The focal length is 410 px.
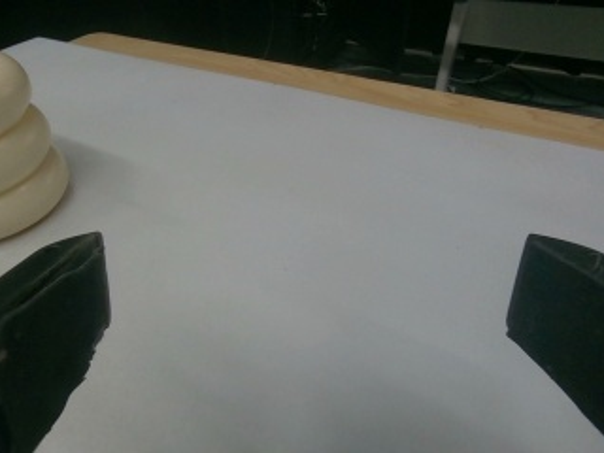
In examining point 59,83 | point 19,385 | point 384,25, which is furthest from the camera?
point 384,25

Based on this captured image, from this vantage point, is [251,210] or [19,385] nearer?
[19,385]

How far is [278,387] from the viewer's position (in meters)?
0.186

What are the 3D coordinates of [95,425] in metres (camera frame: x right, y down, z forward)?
(-0.090, 0.087, 0.171)

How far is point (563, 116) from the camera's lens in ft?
1.336

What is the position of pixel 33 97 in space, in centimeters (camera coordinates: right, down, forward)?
(-28.8, -13.9, 41.3)

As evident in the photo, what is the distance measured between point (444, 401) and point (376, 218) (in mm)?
120

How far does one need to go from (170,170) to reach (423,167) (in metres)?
0.192

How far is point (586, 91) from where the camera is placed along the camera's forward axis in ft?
5.926

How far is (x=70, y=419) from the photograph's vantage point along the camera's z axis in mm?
173

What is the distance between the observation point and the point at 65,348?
0.067m

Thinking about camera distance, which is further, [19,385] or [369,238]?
[369,238]

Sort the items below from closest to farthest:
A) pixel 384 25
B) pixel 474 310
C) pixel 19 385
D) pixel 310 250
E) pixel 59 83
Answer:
pixel 19 385 → pixel 474 310 → pixel 310 250 → pixel 59 83 → pixel 384 25

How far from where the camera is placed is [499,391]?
18.7cm

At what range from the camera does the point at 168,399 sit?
18.1cm

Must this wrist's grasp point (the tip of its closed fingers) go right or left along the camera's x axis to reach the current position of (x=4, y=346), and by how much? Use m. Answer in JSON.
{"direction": "left", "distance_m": 0.041}

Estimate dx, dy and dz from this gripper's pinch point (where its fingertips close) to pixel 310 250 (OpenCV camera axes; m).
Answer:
(0.006, 0.008, 0.138)

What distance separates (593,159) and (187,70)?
390 mm

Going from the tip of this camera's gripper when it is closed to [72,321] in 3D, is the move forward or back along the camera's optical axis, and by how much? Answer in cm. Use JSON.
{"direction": "back", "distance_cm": 4.4}

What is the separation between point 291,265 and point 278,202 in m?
0.059

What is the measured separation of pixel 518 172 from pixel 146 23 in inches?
57.88

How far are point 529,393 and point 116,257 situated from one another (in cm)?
22.7

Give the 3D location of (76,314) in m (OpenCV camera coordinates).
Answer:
(-0.040, 0.016, 0.069)

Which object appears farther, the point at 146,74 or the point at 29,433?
the point at 146,74

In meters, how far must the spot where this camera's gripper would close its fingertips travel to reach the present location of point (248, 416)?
0.102

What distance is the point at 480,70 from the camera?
1.838m

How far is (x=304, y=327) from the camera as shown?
0.689ft
